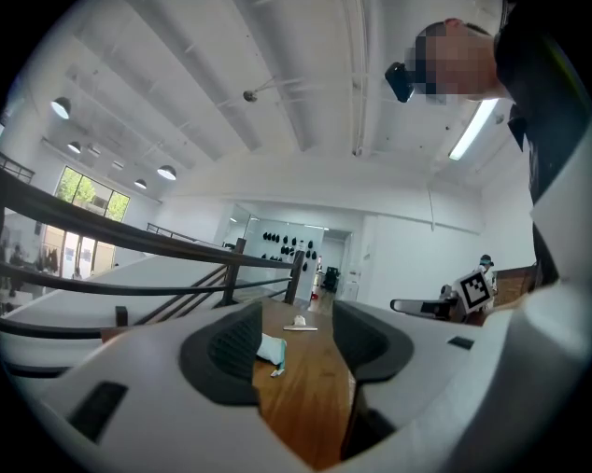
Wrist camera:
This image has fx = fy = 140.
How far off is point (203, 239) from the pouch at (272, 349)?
roughly 12.6 ft
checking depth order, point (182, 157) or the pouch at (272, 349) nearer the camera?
the pouch at (272, 349)
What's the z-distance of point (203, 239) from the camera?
roughly 11.1 ft
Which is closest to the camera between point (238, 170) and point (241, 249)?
point (241, 249)
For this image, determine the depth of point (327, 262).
roughly 20.9 ft
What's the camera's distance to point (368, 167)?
roughly 7.9 ft
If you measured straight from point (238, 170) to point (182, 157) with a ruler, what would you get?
roughly 8.0 ft
